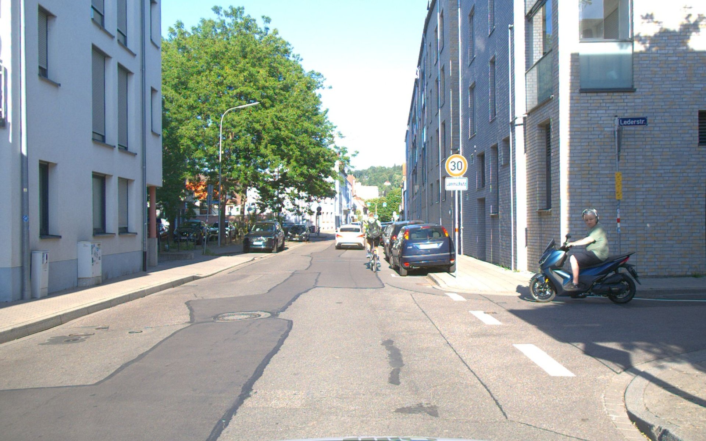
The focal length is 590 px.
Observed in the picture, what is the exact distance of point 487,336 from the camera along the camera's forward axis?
7591mm

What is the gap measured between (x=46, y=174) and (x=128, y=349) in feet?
26.1

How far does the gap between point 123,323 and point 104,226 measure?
824cm

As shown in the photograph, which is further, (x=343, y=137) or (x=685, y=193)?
(x=343, y=137)

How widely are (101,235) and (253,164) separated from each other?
95.1ft

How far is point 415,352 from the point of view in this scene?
6.62 m

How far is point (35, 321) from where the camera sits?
30.1ft

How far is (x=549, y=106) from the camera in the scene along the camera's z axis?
49.8 ft

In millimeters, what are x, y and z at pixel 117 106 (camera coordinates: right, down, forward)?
(-6811, -2974, 16738)

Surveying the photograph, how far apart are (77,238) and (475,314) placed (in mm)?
9793

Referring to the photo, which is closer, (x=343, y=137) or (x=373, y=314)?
(x=373, y=314)

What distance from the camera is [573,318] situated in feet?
29.7

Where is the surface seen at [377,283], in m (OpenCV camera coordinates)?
(0.47, 1.59, 14.92)

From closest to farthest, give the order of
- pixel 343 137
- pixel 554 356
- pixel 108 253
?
pixel 554 356 < pixel 108 253 < pixel 343 137

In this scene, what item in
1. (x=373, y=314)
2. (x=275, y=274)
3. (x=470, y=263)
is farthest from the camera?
(x=470, y=263)

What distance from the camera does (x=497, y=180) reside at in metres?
20.6

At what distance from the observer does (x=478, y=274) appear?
649 inches

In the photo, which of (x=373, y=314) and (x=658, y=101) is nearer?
(x=373, y=314)

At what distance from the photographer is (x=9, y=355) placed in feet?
21.9

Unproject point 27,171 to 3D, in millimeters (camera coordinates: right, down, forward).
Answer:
(-6596, -868, 11808)

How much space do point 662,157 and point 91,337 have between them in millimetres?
12899

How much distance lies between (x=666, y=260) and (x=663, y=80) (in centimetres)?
410

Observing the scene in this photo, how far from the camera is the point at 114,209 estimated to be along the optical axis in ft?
54.5
